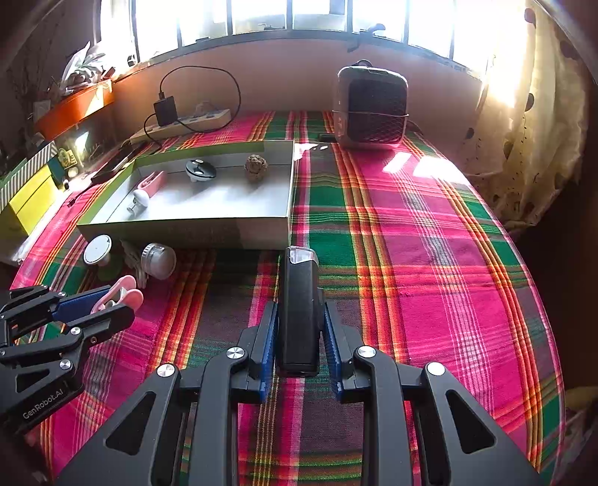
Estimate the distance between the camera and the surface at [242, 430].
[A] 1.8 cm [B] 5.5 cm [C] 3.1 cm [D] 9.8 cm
D

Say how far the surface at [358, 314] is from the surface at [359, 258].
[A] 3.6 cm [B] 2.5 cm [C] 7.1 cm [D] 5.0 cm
D

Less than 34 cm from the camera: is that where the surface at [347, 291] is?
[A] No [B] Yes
B

